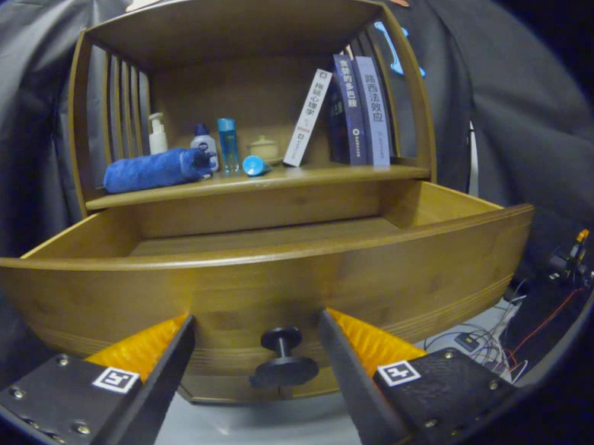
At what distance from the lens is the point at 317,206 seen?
457 mm

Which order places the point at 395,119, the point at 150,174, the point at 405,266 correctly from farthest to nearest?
the point at 395,119 > the point at 150,174 > the point at 405,266

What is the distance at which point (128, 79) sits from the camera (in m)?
0.37

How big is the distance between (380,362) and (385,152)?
1.376 feet

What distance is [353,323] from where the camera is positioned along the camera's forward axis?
0.13m

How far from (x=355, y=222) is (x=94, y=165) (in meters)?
0.79

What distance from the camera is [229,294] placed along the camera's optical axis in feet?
0.43

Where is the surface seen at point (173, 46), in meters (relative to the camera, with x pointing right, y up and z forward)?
(-0.256, 0.466, 0.372)

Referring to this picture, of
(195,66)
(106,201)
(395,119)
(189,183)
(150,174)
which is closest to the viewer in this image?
(106,201)

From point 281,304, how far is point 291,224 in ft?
1.07

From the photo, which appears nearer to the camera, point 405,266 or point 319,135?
point 405,266

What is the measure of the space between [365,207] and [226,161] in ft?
1.09

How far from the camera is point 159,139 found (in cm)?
47.7

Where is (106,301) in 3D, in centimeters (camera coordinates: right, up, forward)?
(-12.3, -6.2, 12.1)

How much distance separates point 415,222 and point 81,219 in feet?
2.84

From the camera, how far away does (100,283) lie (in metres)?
0.12

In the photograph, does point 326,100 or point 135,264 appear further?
point 326,100

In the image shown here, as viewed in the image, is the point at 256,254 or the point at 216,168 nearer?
the point at 256,254

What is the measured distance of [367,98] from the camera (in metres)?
0.39

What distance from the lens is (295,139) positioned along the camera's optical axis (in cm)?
47.2

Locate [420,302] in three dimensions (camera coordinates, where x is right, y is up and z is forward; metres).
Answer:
(0.097, -0.069, 0.165)

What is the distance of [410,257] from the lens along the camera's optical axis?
14.8 cm

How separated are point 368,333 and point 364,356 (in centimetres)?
2.3
